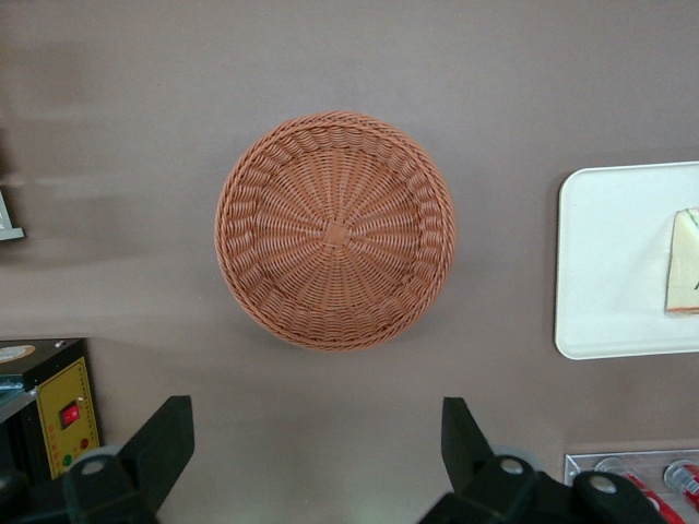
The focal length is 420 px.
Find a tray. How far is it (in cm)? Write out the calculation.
Position in the image: (611, 262)
Opposite edges: (626, 166), (626, 356)
Span in the image = 356 - 166 = 190 px
True span ≈ 26.6 cm
Distance from the camera = focal length * true span / span in the image = 420 * 26.6 / 190 = 58.8 cm
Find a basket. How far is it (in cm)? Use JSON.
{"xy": [334, 229], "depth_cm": 55.5}
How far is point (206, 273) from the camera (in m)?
0.581
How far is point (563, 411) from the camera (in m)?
0.623
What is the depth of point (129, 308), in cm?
59.1
